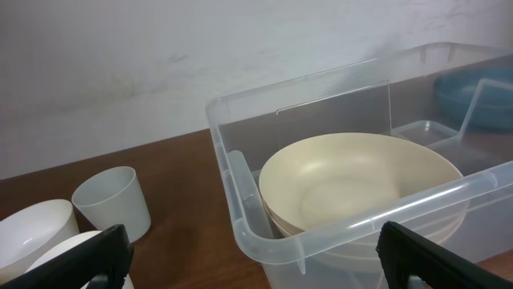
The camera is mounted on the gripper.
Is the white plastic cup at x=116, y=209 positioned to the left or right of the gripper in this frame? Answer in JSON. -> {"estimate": "left"}
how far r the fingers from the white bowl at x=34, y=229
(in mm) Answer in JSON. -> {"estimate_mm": 427}
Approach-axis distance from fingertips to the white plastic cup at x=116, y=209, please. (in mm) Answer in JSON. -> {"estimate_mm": 169}
